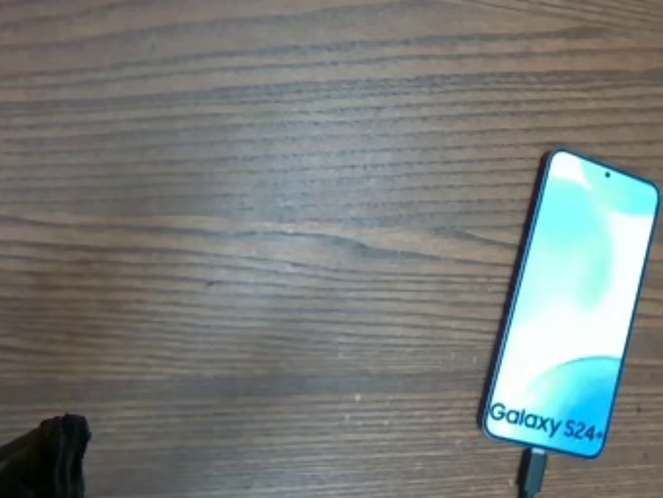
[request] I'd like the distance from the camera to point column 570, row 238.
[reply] around 32.8 cm
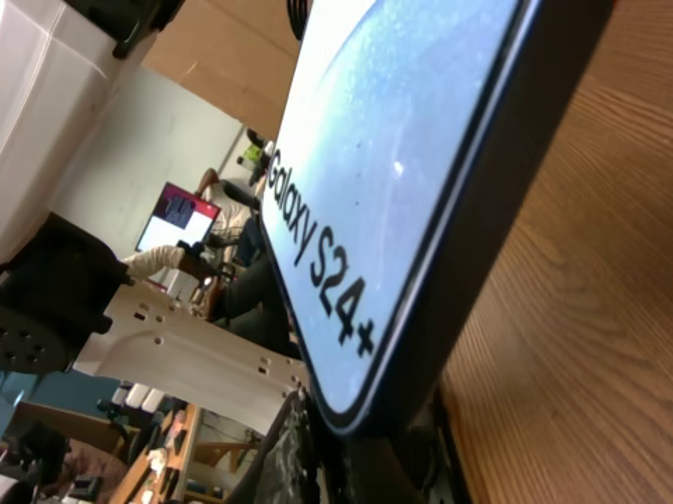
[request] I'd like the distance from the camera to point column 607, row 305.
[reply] around 39.3 cm
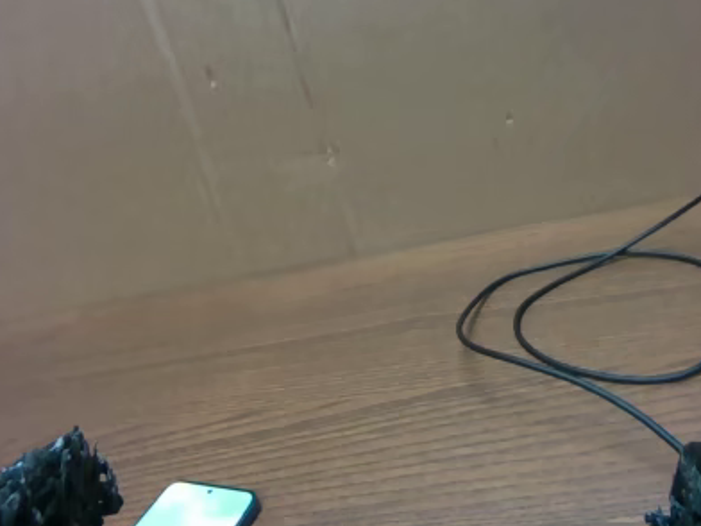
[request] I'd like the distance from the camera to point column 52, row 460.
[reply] around 8.5 cm
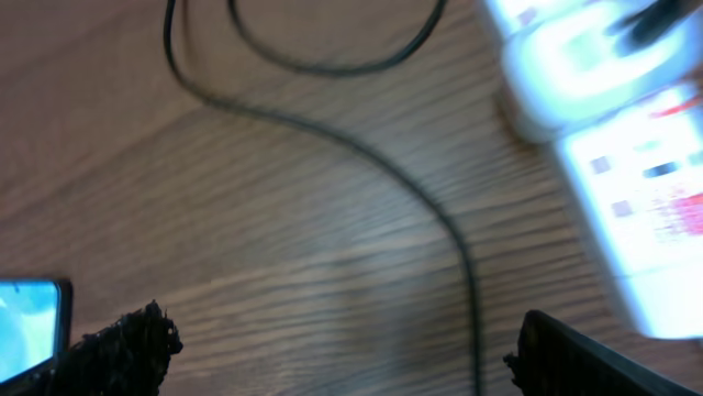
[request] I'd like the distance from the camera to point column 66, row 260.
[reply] around 26.0 cm
